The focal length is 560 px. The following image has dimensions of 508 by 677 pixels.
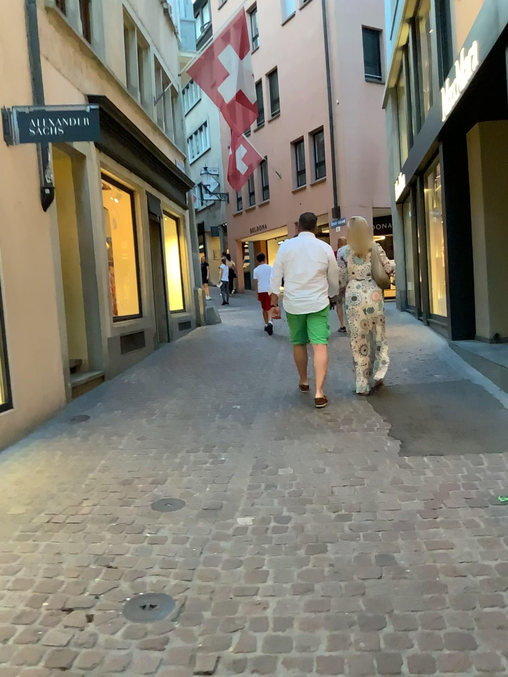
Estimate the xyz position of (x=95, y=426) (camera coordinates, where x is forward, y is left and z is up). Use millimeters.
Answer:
(4977, 1396, -839)

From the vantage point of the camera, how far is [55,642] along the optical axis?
6.72 feet

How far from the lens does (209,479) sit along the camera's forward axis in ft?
11.7

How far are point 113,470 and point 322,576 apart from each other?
1.92 metres

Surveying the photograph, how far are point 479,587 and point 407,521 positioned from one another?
0.61m

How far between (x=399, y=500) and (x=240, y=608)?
3.86 ft

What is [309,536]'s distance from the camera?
8.90 ft

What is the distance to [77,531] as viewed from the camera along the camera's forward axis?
293cm

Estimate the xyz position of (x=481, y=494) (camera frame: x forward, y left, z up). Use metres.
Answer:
(2.97, -1.21, -0.86)

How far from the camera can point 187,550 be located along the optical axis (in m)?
2.69

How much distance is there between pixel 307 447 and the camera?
4062 millimetres

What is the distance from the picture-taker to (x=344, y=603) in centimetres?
216

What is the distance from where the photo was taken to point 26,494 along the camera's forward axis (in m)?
3.49

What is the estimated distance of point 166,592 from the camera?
235 cm

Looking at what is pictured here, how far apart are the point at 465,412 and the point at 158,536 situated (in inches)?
107

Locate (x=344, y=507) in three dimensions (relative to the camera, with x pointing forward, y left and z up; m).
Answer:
(3.00, -0.49, -0.94)
